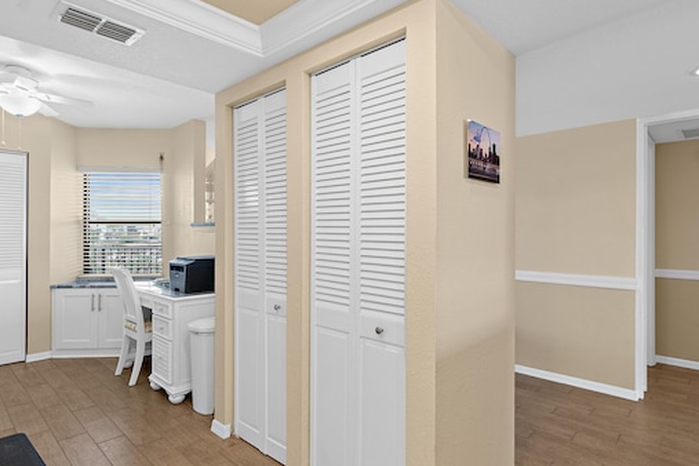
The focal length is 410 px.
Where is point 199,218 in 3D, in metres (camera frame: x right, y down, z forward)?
(-1.64, -0.15, 4.63)

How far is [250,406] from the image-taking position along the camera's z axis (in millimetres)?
2584

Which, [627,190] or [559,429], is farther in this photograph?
[627,190]

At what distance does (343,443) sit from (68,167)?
4.60 m

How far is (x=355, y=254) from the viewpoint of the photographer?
191cm

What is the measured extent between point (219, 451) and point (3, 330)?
10.5ft

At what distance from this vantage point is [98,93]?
379cm

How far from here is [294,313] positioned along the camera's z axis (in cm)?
218

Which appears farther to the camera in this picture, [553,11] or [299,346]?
[299,346]

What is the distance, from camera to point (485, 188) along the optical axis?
1880mm

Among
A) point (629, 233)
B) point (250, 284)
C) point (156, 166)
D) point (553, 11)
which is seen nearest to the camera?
point (553, 11)

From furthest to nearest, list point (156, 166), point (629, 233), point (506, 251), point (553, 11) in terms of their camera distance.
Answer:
1. point (156, 166)
2. point (629, 233)
3. point (506, 251)
4. point (553, 11)

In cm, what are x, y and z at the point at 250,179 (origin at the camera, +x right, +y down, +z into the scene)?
(-61, -33, 260)

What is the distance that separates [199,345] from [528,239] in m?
3.07

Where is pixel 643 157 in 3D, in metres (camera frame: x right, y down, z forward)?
(2.37, -0.60, 3.26)

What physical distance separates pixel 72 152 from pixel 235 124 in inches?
127

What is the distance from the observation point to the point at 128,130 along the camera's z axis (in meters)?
5.00

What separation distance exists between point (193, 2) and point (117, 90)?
7.25 ft

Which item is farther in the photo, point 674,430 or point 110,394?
point 110,394

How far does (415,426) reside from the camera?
163 cm

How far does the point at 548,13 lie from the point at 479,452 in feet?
6.37

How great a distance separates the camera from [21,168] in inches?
173

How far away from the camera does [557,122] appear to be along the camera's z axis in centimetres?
348
